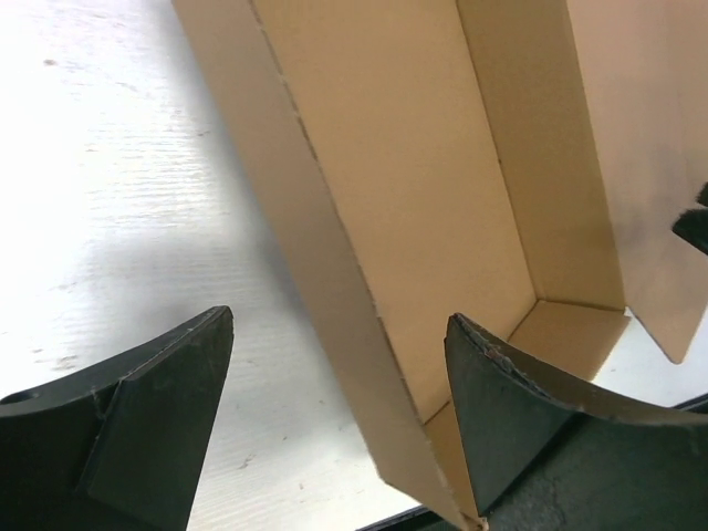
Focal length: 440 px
Operator: What is the remaining forward travel for the fingers to reach the box at pixel column 448, row 157 (centimetres)? Number only.
Robot: 13.4
Operator: What is the lateral distance, with direction, from the gripper tips to the box at pixel column 448, row 157 (centimetres)? Number only. Use signs: + is right.
Robot: 6.0
